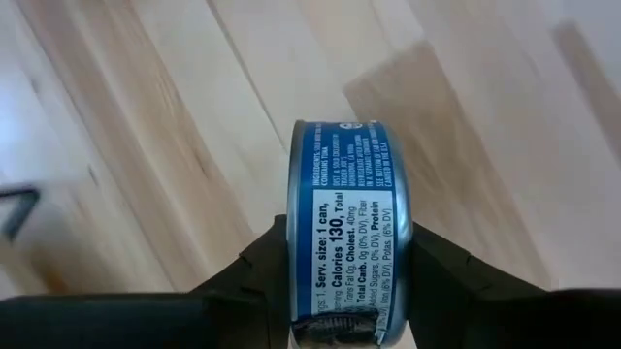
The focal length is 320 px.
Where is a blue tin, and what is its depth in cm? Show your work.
Location: (349, 228)
Edge pixels: (287, 235), (410, 235)
Apparent size = 410 − 287 = 123 px
Real size ≈ 3.3 cm
Depth = focal length × real size ÷ apparent size = 320 × 3.3 ÷ 123 = 8.6 cm
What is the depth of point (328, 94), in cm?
16.5
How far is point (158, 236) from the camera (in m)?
0.213
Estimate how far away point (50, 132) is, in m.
0.226
